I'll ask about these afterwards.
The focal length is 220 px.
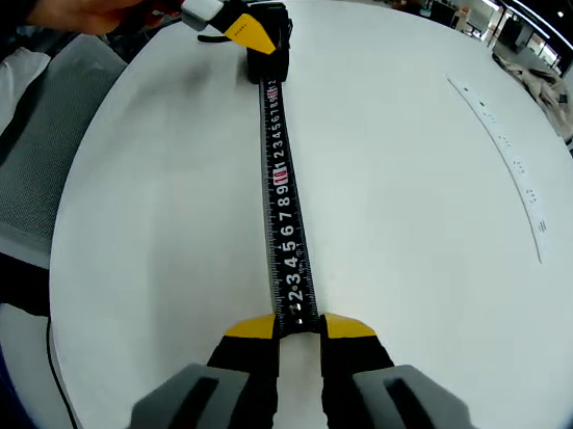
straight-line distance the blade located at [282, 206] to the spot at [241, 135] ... 0.084 meters
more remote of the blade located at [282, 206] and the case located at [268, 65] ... the case
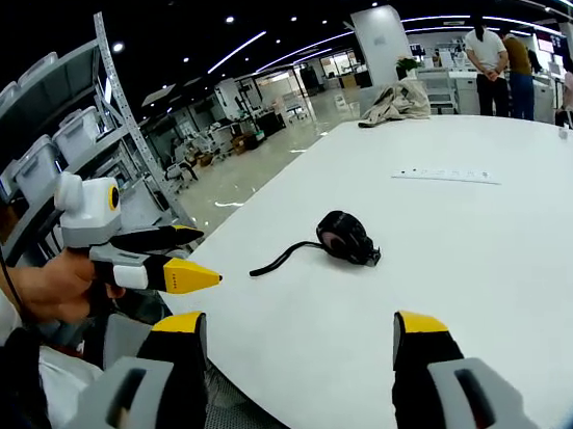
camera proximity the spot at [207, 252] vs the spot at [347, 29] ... the spot at [207, 252]
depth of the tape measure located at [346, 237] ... 0.337 meters
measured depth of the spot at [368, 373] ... 0.209 meters
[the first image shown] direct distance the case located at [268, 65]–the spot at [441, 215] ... 0.215 meters
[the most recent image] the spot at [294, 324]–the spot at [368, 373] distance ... 0.141 meters
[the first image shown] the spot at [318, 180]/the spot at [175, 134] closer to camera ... the spot at [318, 180]
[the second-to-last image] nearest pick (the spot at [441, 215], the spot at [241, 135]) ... the spot at [441, 215]
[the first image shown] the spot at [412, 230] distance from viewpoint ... 0.146 meters
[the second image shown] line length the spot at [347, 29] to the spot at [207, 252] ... 6.663 meters
